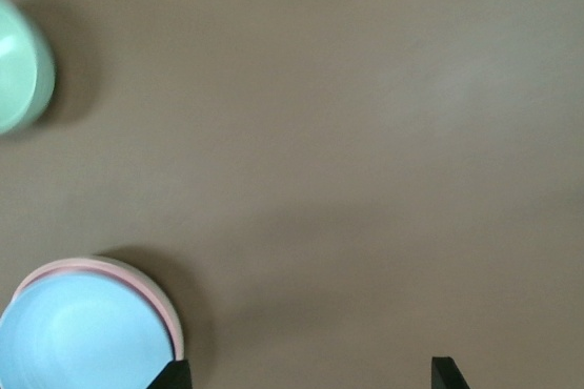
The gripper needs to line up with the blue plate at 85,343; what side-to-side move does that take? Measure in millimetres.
Left by 267mm.
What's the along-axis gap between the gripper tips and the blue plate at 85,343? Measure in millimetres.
274mm.
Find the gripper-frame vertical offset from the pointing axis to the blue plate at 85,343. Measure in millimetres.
Down by 111mm.
